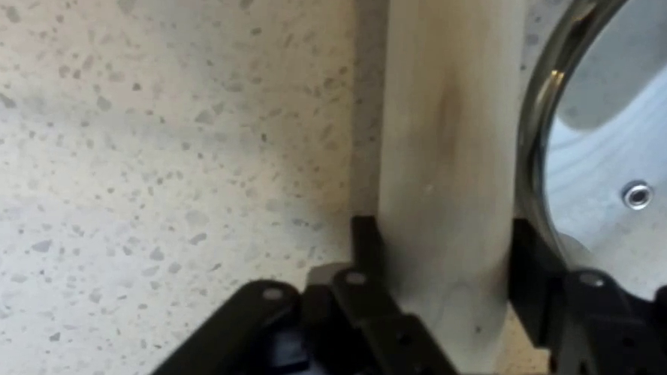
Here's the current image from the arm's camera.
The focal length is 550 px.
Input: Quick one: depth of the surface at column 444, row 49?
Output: Depth: 5.3 inches.
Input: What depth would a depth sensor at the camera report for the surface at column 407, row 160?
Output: Its depth is about 5.7 inches.
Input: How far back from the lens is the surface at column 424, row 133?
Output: 5.5 inches from the camera.
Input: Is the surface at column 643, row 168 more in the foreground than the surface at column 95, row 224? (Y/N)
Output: N
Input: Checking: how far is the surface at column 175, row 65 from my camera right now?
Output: Somewhere near 5.7 inches.
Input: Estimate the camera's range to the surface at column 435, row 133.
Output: The camera is 5.5 inches from the surface at column 435, row 133.
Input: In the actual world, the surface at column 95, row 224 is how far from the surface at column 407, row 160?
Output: That's roughly 3.5 inches.
